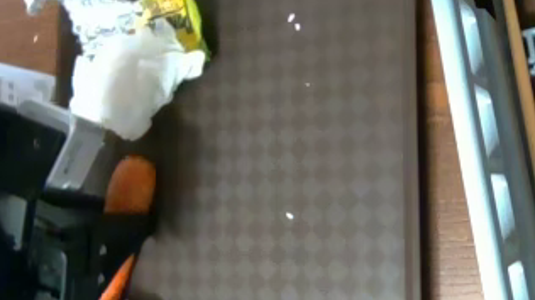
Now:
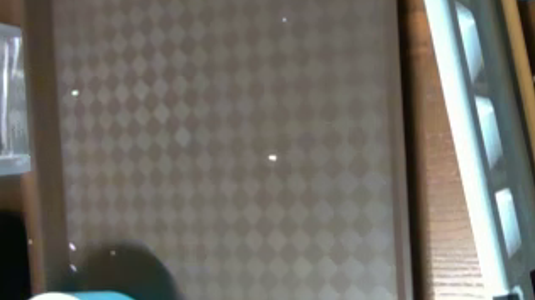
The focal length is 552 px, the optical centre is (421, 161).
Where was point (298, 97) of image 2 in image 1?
[318, 158]
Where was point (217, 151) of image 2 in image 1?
[236, 207]
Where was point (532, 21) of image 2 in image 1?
out of view
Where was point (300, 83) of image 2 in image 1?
[320, 145]
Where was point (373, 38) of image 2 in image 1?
[392, 105]
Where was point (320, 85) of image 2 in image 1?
[339, 148]
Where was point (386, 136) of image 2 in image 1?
[401, 200]
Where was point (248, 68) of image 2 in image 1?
[270, 128]
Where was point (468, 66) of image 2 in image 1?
[485, 146]
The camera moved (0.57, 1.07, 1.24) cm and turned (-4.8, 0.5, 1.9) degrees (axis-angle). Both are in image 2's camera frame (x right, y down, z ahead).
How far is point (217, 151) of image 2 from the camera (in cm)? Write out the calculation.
In image 1: (236, 207)
Lens distortion: small
Without the rotation = (236, 207) rotated by (4.8, -0.5, -1.9) degrees = (232, 167)
Shift in y = 167 - 151 = 16 px
Pixels from centre = 167 - 161 = 6 px
Depth = (focal length × move down - pixels from centre × move ahead) / shift = (552 × 1.07 - 6 × 1.24) / 16 = (590.64 - 7.44) / 16 = 583.2 / 16 = 36.5 cm
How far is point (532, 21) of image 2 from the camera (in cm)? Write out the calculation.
In image 1: out of view, so can't triangulate
Estimated depth ≈ 28.8 cm
